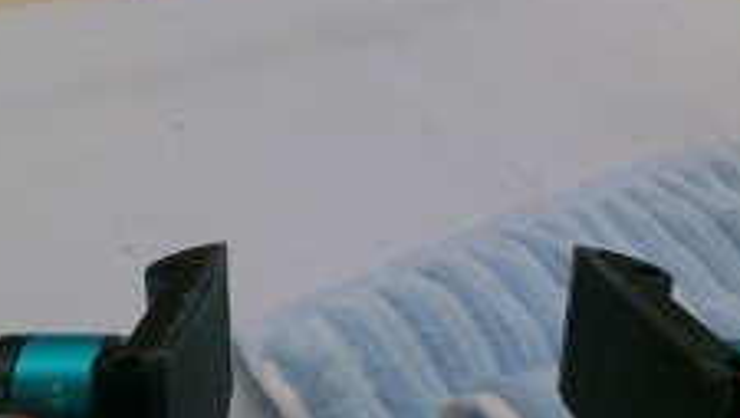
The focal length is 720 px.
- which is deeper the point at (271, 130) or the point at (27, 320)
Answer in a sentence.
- Of the point at (271, 130) and the point at (27, 320), the one sitting further away is the point at (271, 130).
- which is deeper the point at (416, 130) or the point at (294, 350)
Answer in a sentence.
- Of the point at (416, 130) and the point at (294, 350), the one sitting further away is the point at (416, 130).
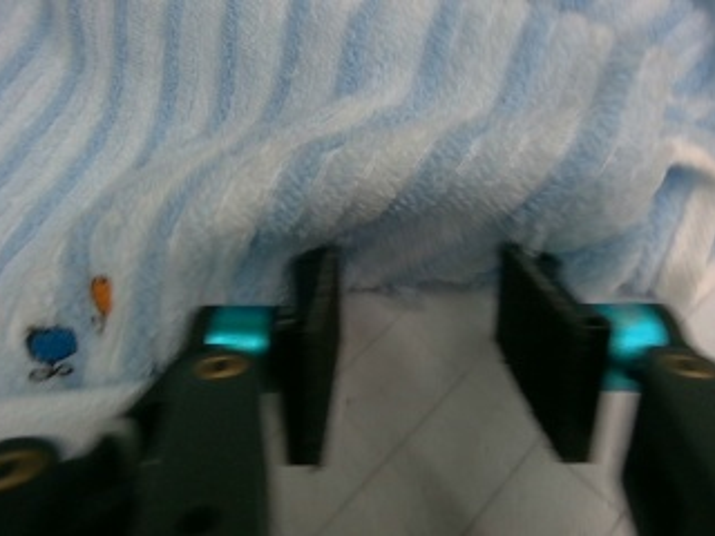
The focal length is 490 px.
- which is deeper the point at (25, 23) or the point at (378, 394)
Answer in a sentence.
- Of the point at (25, 23) and the point at (378, 394), the one sitting further away is the point at (25, 23).
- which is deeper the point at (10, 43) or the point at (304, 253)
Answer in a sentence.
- Of the point at (10, 43) and the point at (304, 253), the one sitting further away is the point at (10, 43).
